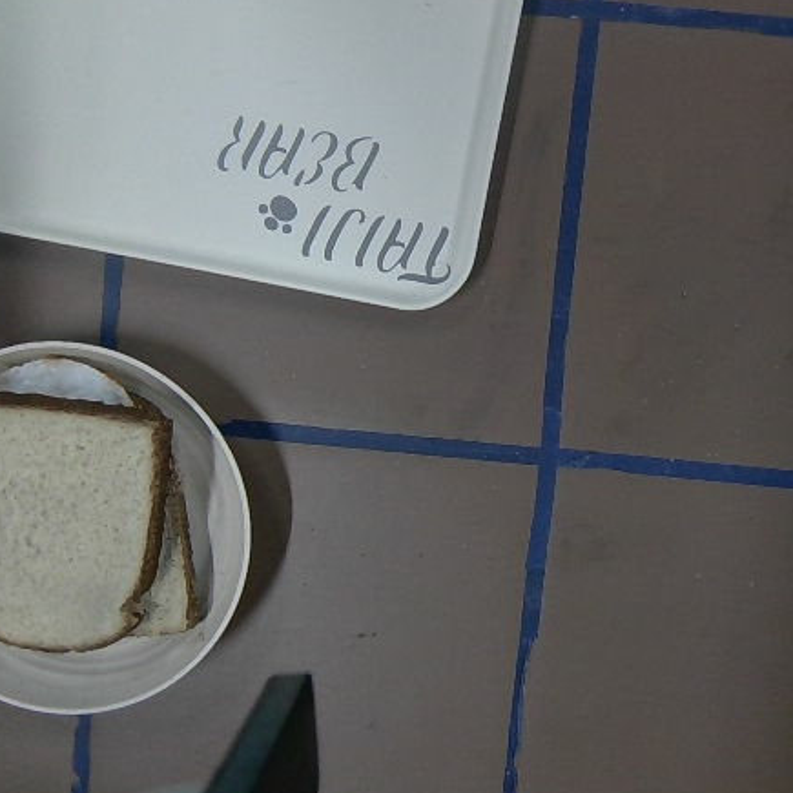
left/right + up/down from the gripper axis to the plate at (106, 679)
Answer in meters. left 0.232 meters / down 0.138 meters
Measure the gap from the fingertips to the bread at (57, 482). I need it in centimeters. about 35.9 centimeters
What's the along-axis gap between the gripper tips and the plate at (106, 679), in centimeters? about 29.1 centimeters
